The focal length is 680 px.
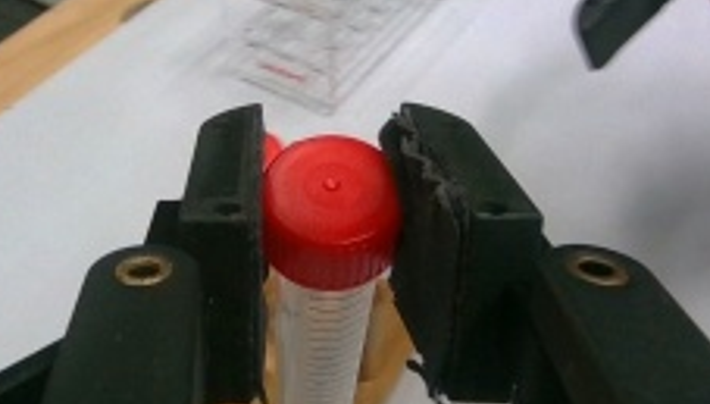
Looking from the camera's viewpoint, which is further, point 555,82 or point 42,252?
point 555,82

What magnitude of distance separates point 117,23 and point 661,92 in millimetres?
392

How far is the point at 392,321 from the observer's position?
30.6 centimetres

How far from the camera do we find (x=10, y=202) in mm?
368

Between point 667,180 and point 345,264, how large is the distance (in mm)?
331

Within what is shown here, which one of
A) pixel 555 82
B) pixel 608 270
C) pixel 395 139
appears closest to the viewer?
pixel 608 270

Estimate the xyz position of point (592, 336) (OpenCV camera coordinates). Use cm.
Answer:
(2.1, 1.2, 6.6)

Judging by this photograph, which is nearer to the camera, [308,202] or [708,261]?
[308,202]

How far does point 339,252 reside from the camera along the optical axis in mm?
94

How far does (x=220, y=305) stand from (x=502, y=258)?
3.2 cm

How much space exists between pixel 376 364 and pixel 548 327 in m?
0.22

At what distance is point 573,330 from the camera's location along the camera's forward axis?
0.222ft

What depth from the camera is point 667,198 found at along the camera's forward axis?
0.37m

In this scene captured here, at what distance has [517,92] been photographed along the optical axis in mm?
430

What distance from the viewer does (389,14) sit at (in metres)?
0.48

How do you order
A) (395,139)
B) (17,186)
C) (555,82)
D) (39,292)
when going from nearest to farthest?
(395,139) < (39,292) < (17,186) < (555,82)

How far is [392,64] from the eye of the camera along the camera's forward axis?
1.477ft

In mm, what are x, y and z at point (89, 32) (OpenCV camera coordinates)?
(-212, -134, 511)

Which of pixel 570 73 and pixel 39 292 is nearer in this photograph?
pixel 39 292

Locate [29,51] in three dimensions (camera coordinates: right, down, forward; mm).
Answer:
(-254, -116, 495)

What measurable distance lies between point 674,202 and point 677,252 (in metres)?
0.03

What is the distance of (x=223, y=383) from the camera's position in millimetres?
84

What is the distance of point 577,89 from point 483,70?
0.187 ft
